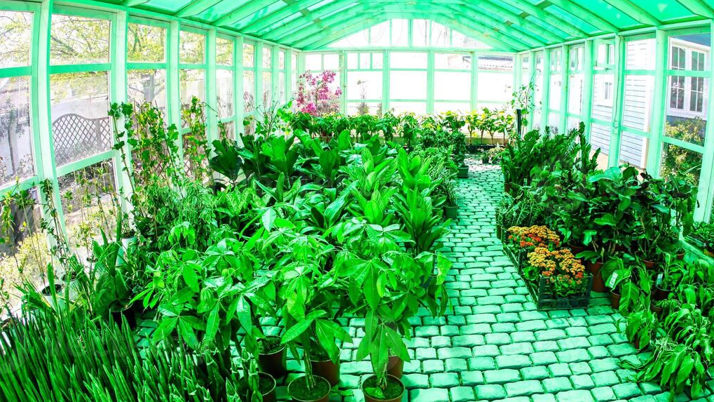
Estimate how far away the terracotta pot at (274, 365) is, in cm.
381.6
